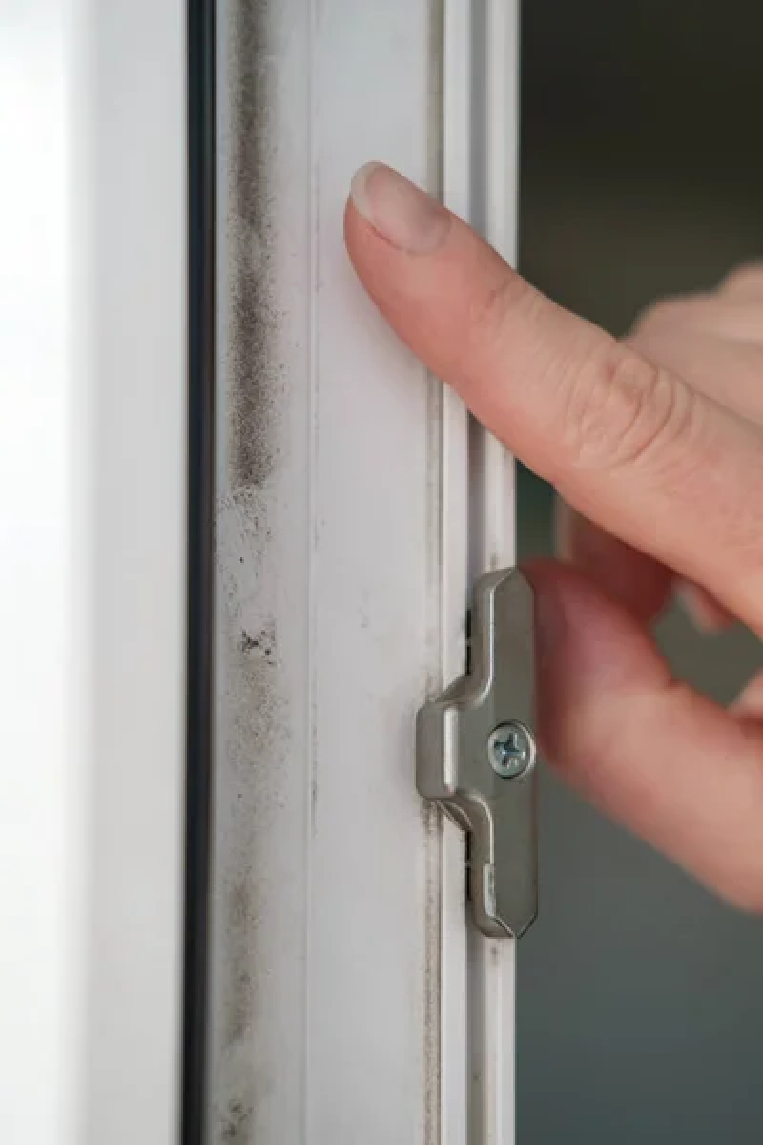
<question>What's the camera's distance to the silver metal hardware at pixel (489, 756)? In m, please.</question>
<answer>Around 0.274m</answer>
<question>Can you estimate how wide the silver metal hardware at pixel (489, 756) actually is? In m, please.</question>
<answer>Around 0.016m</answer>
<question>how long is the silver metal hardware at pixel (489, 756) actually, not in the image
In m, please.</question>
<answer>Around 0.050m</answer>
